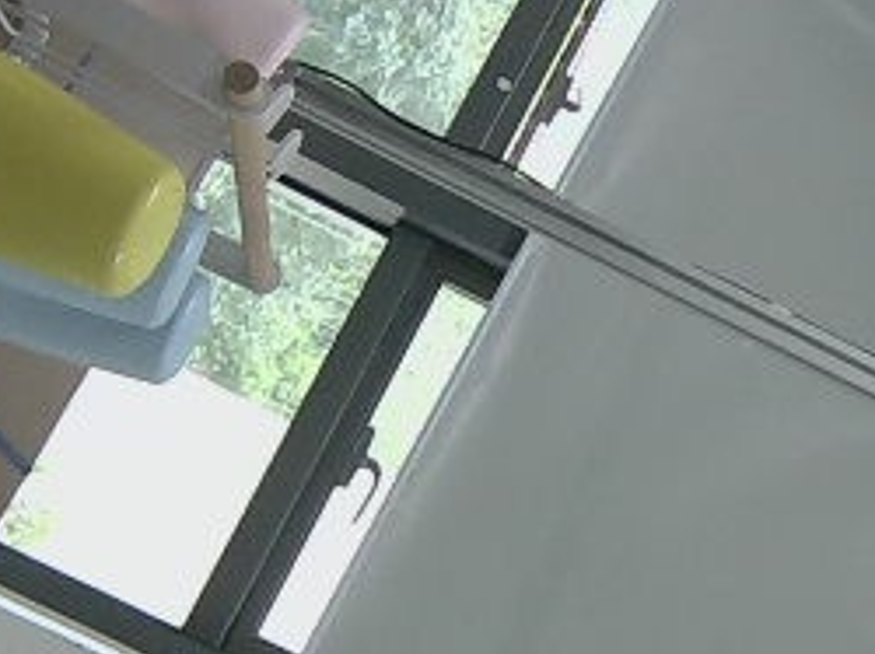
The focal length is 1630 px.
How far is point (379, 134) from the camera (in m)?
1.371
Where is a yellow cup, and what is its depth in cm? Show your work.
Location: (29, 180)
Edges: (7, 262), (85, 105)
Size in the image = sqrt((85 - 7)**2 + (262 - 105)**2) = 175 px
Actual size ~ 6.5 cm
Distance from the camera = focal length * actual size / size in the image = 1630 * 6.5 / 175 = 60.5 cm
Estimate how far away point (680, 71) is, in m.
2.865
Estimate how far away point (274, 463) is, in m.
2.727
